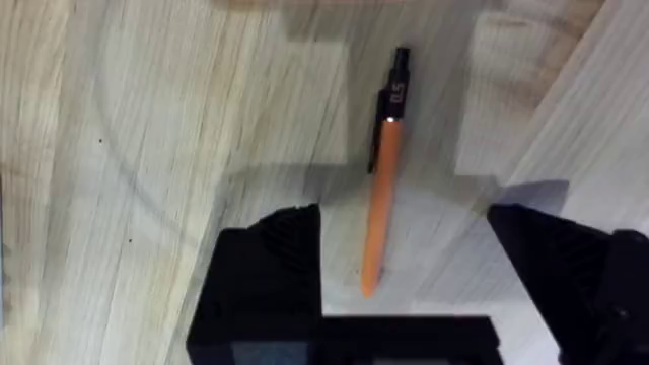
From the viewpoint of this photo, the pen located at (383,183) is 195 mm away.
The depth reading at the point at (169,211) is 217 mm.
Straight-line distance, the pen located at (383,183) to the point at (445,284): 84 mm.
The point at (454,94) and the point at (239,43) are 108 mm apart.
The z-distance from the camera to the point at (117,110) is 193 mm.
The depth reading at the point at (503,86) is 180 mm.
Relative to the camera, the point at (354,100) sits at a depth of 186 mm.
